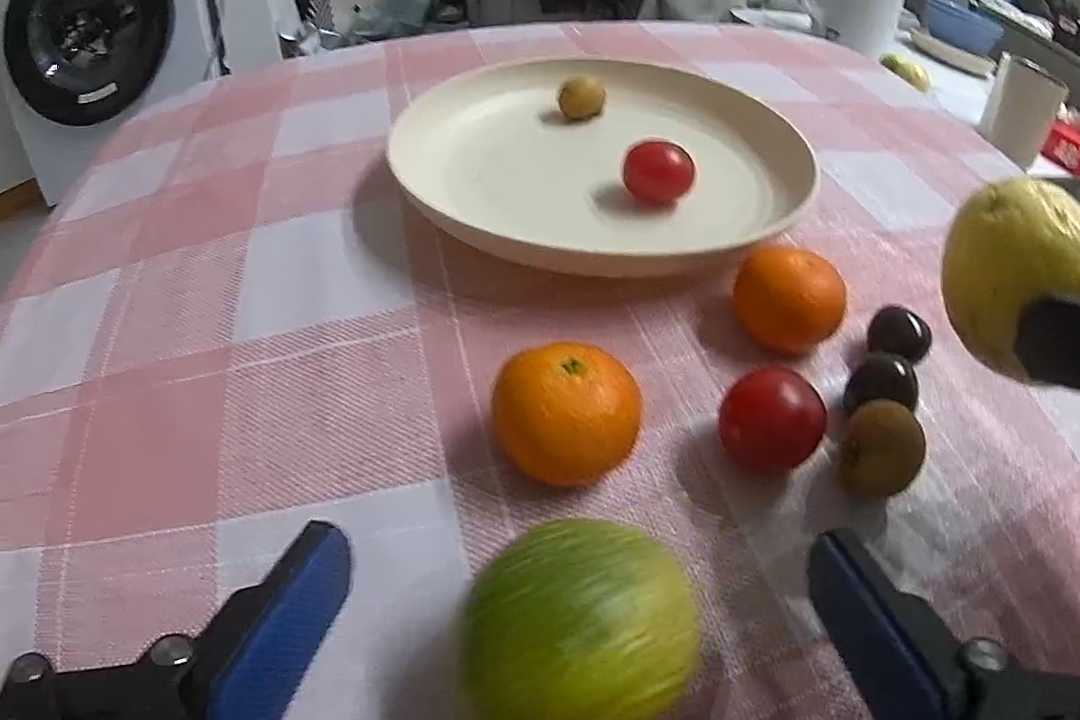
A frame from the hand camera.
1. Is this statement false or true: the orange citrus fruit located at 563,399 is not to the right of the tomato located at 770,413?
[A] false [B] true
B
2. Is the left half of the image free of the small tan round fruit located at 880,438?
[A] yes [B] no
A
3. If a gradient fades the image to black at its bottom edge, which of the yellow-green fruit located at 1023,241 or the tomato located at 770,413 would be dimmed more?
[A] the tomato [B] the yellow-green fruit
A
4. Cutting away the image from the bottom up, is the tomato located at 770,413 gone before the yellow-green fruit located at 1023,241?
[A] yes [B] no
A
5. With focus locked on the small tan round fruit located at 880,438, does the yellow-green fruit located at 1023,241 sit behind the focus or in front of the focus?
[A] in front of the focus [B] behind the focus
A
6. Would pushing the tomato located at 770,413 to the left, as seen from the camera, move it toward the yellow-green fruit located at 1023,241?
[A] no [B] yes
A
